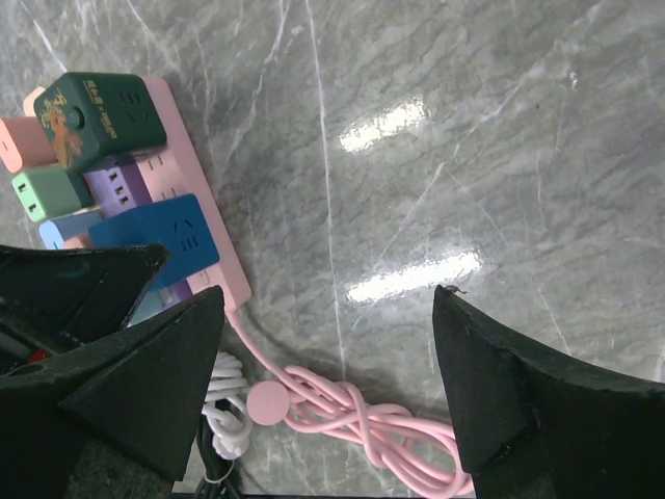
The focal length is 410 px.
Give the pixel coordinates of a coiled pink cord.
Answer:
(353, 415)

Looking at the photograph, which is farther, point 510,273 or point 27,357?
point 510,273

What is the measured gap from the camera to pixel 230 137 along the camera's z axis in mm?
325

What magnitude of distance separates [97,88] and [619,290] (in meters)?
0.36

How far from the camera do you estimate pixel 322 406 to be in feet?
1.08

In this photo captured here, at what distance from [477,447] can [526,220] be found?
0.19 meters

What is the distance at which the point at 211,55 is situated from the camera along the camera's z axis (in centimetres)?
30.9

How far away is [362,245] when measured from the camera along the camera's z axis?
0.31m

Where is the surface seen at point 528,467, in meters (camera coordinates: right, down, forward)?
(0.034, 0.040, 0.073)

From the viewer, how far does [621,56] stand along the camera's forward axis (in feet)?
0.68

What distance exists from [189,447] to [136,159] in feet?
0.89

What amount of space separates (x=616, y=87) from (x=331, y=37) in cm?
17.0

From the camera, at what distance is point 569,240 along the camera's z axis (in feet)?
0.81

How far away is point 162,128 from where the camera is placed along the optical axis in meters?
0.31

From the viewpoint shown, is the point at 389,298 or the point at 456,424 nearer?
the point at 456,424

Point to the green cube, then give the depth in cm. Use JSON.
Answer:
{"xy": [99, 109], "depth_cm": 26.8}

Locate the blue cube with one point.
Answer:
(166, 240)

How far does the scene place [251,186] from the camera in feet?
1.09

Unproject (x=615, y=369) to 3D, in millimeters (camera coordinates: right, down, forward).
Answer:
(175, 78, 257)

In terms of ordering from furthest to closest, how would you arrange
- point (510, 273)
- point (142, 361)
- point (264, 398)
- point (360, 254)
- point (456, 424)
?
1. point (264, 398)
2. point (360, 254)
3. point (510, 273)
4. point (456, 424)
5. point (142, 361)
